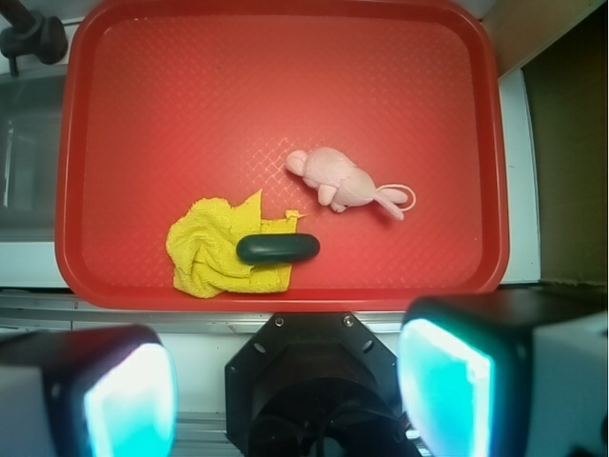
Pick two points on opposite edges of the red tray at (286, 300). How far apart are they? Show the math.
Physical size ~ 41.1 cm
Edges: (60, 156), (503, 156)
Apparent size = 503 - 60 = 443 px
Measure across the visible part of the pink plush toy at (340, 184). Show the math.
Physical size ~ 11.0 cm
Edges: (289, 154), (400, 220)
Apparent size = sqrt((400 - 289)**2 + (220 - 154)**2) = 129 px
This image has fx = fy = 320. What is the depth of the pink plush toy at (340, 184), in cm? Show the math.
Depth = focal length * physical size / apparent size = 320 * 11.0 / 129 = 27.3 cm
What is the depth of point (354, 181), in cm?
25.7
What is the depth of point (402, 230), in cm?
29.1
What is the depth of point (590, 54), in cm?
22.2
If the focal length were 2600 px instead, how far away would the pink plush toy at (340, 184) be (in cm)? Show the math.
Depth = focal length * physical size / apparent size = 2600 * 11.0 / 129 = 221.7 cm
